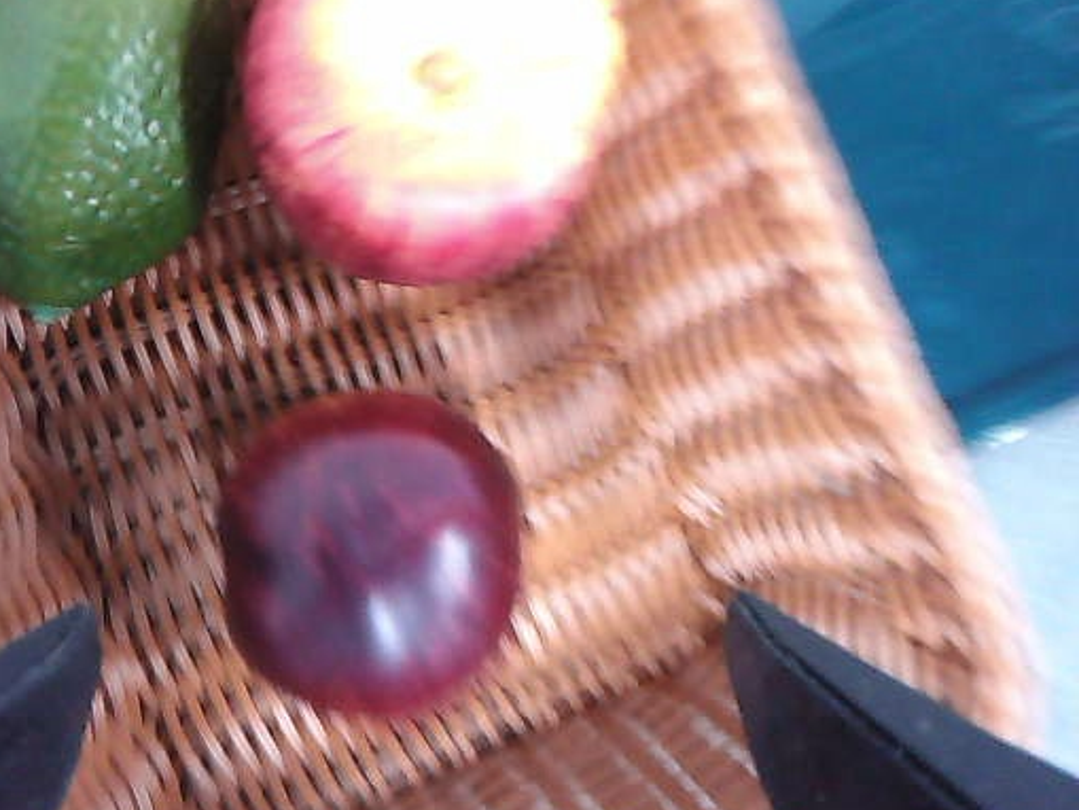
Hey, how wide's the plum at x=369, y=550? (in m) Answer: 0.053
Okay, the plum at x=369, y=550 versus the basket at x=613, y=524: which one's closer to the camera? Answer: plum
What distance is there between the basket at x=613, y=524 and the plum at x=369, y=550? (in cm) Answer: 8.9
